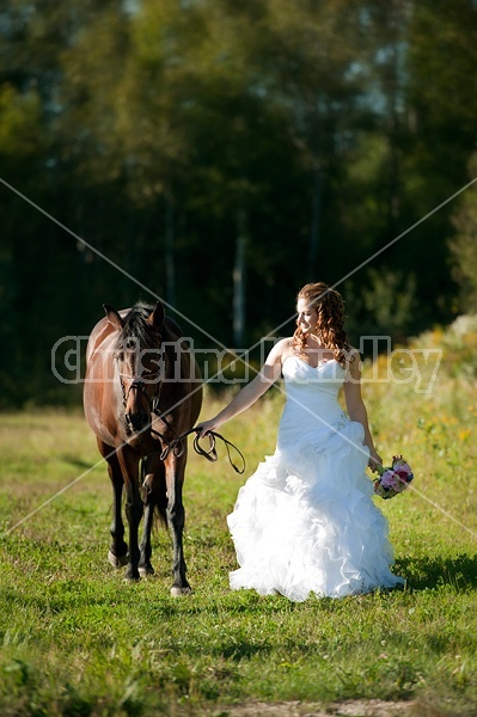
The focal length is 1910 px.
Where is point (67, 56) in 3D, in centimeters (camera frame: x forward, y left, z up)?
(6178, 554, 978)

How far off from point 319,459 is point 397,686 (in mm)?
4659

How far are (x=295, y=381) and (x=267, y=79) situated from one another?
147ft

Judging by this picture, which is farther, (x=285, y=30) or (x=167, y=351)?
(x=285, y=30)

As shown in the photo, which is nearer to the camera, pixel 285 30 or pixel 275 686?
pixel 275 686

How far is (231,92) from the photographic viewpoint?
57.1 meters

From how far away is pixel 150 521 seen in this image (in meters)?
16.6

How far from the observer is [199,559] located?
1616cm

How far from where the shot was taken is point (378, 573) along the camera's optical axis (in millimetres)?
13766

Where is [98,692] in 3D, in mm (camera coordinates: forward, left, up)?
(8805, 646, -1542)

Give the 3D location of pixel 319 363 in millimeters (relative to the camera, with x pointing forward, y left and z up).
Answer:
(14367, -612, -41)

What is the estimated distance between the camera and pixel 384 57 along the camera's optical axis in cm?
6209

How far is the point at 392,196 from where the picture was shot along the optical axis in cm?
6362

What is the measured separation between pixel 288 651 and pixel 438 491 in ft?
32.2

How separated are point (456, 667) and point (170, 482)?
546 centimetres

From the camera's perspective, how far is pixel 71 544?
1761cm

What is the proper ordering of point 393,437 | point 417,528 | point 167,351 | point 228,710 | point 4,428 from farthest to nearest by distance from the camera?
point 4,428
point 393,437
point 417,528
point 167,351
point 228,710

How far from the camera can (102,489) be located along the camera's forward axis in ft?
85.5

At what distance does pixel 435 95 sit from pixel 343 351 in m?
47.2

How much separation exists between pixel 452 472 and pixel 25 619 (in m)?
10.4

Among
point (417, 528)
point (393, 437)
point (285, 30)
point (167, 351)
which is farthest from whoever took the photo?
point (285, 30)

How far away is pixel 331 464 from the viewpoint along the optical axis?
14.0m
